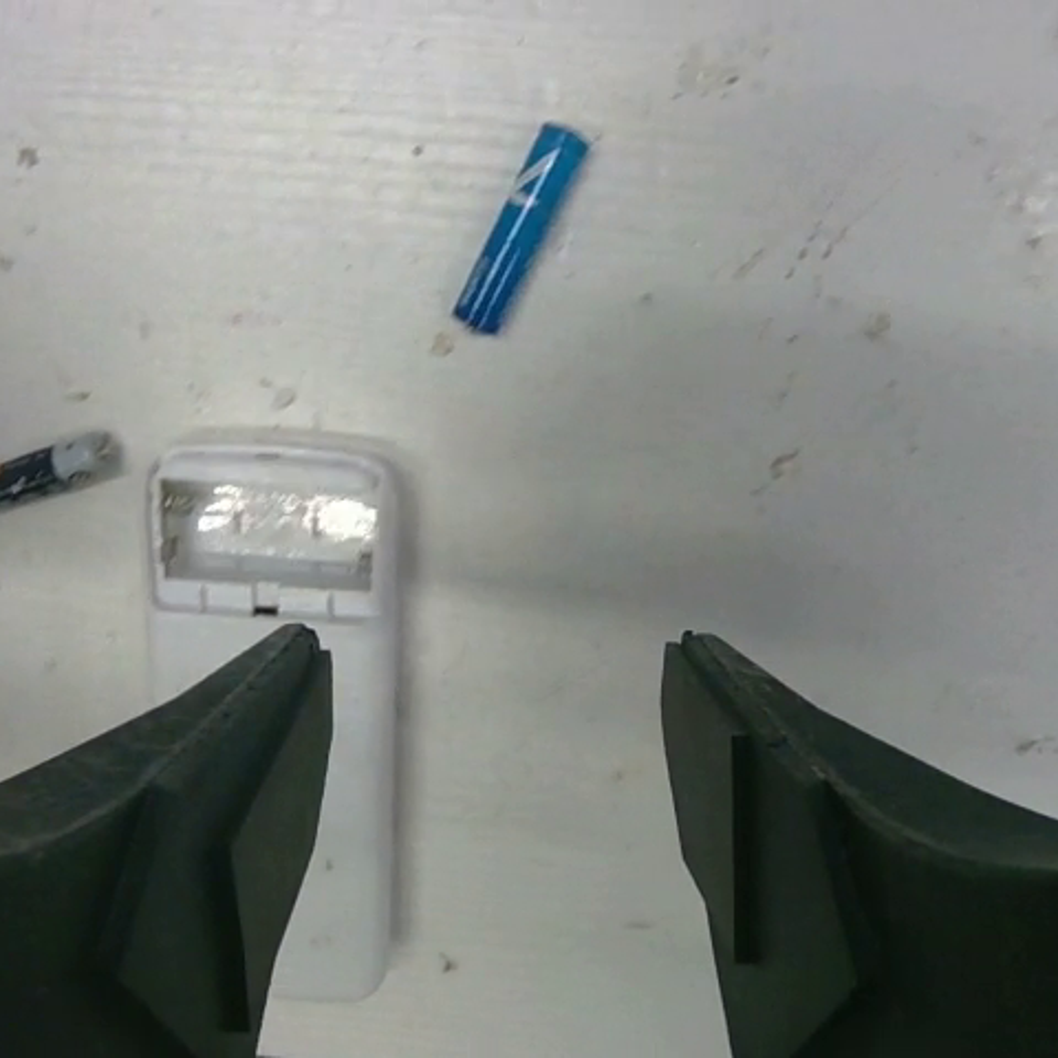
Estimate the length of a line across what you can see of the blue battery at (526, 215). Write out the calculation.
True span ≈ 4.3 cm
Edge pixels: (472, 329), (569, 129)
Span in the image = sqrt((569 - 472)^2 + (329 - 129)^2) = 222 px
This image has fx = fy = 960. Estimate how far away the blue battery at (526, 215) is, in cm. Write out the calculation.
Depth = focal length * true span / span in the image = 960 * 4.3 / 222 = 18.6 cm
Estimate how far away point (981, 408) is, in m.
0.20
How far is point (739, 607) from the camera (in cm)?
21.6
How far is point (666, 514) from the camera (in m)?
0.21
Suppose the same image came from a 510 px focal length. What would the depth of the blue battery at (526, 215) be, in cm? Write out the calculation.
Depth = focal length * true span / span in the image = 510 * 4.3 / 222 = 9.9 cm
